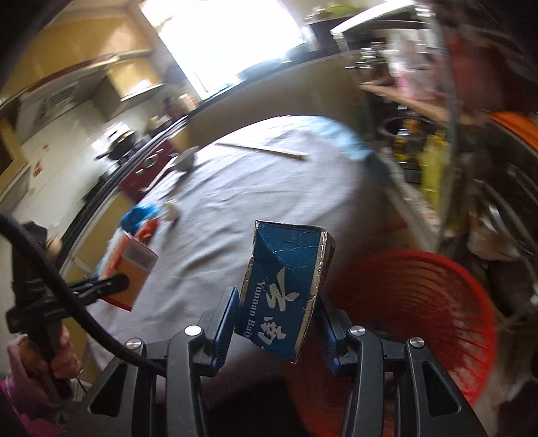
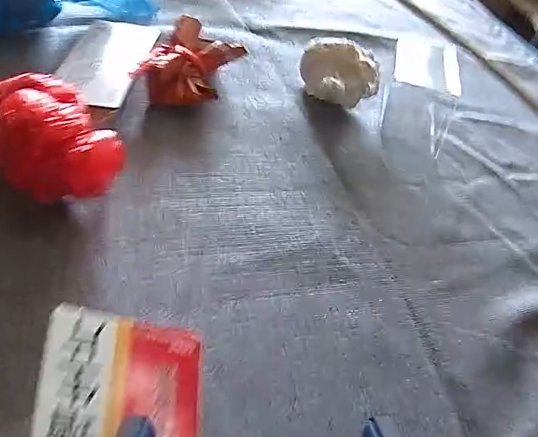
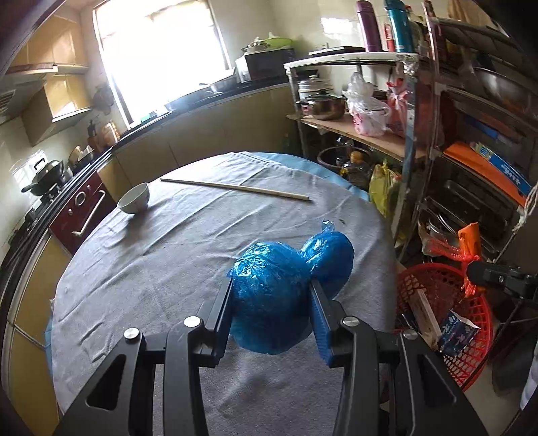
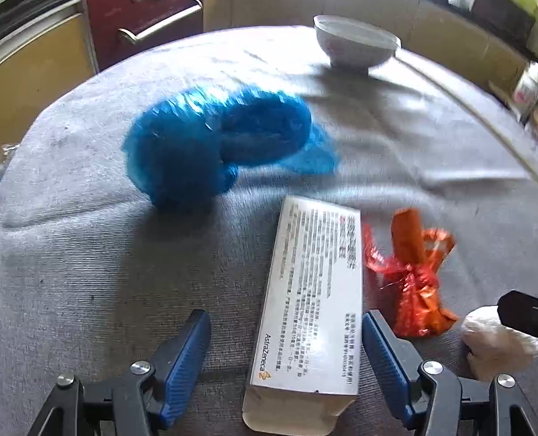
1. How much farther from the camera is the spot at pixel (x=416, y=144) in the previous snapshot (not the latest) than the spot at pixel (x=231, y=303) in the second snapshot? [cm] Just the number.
20.7
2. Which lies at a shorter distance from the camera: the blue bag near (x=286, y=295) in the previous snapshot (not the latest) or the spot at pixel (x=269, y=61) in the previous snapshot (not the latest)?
blue bag near (x=286, y=295) in the previous snapshot (not the latest)
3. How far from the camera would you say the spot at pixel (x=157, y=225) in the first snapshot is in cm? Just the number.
47.0
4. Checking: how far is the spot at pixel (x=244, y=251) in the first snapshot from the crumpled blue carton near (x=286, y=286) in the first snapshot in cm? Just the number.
17.7
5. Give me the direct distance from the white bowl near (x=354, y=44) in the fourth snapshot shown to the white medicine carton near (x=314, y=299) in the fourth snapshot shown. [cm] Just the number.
29.4
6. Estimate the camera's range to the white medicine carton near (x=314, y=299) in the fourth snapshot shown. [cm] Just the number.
11.8
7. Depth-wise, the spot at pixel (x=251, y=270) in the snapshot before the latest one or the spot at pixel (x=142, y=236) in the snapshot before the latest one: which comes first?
spot at pixel (x=251, y=270) in the snapshot before the latest one
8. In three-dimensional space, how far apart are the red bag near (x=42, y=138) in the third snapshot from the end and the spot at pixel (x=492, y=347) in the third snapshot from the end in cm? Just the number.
23.7
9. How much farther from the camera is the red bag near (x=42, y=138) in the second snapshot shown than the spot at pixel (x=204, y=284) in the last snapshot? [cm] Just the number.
5.4
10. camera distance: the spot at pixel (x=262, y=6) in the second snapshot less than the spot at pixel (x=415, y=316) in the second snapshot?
no
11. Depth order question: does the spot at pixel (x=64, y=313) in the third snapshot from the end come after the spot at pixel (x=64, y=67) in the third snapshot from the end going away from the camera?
no
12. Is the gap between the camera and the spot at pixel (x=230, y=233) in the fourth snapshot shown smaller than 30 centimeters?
yes
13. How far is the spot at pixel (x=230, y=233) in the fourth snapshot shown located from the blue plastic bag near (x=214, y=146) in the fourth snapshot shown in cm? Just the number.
5.2
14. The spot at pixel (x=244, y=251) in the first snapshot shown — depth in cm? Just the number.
26.6
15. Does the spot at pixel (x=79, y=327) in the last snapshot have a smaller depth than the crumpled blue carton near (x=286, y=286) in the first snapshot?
no
